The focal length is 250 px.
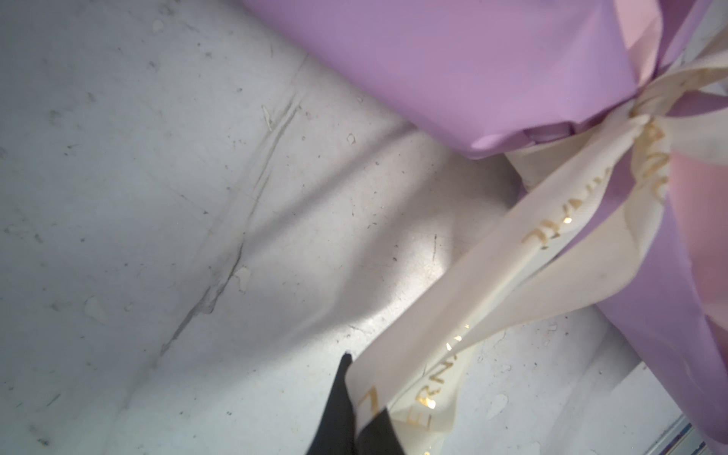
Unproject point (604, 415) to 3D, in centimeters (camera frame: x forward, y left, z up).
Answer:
(18.0, -17.5, -12.6)

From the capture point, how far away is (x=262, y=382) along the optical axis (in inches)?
4.74

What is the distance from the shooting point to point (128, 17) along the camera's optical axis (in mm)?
96

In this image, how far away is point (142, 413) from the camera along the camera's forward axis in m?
0.109

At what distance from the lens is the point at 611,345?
0.574ft

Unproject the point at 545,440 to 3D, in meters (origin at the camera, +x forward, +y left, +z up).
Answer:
(0.168, -0.124, -0.133)

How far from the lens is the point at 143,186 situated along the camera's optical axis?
0.334 ft

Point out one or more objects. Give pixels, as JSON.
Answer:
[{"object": "cream lettered ribbon", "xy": [512, 252]}]

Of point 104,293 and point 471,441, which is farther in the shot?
point 471,441

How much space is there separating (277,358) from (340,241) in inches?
2.33

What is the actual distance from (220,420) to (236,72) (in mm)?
144

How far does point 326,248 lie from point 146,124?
3.35 inches

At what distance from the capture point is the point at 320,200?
119 mm

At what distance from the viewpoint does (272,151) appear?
11.2 centimetres

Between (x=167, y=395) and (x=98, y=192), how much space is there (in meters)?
0.084

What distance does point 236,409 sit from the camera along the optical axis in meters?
0.119

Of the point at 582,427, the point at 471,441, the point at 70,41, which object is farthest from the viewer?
the point at 582,427
